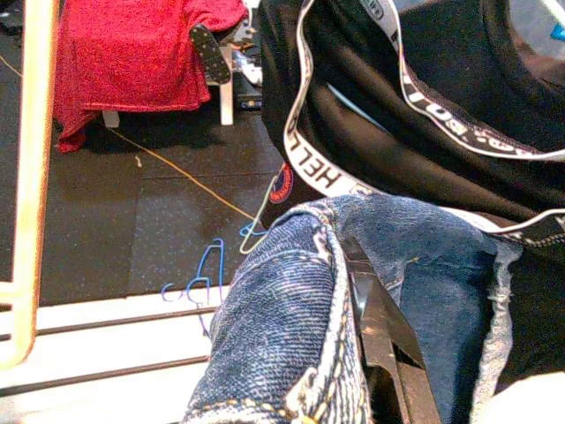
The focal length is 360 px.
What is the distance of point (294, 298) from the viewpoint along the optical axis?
7.0 centimetres

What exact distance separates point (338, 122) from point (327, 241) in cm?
19.3

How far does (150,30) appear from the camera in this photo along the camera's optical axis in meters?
1.034

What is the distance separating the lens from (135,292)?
89.4 cm

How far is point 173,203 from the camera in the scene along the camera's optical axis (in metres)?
1.091

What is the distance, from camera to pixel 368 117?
0.261m

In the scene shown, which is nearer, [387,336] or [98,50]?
[387,336]

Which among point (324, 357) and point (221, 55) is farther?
point (221, 55)

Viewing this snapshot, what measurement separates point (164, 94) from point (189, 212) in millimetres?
372

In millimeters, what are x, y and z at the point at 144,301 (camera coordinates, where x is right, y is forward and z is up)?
(-342, 882, -234)

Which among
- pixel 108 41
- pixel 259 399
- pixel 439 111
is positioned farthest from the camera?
pixel 108 41

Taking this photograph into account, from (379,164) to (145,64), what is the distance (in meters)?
0.995

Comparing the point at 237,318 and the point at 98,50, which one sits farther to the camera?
the point at 98,50

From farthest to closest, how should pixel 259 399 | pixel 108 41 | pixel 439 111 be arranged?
pixel 108 41, pixel 439 111, pixel 259 399

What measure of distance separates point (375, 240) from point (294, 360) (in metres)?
0.075

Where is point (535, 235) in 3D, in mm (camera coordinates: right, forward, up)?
(133, 186, -15)

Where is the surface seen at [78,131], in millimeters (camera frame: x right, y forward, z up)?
(-688, 1197, 256)

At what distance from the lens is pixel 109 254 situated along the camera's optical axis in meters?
0.950

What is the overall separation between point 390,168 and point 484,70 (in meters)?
0.088

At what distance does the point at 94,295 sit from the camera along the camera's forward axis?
0.878 metres

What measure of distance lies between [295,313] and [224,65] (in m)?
1.072

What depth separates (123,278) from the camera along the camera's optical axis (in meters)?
0.913

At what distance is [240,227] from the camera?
3.457 feet
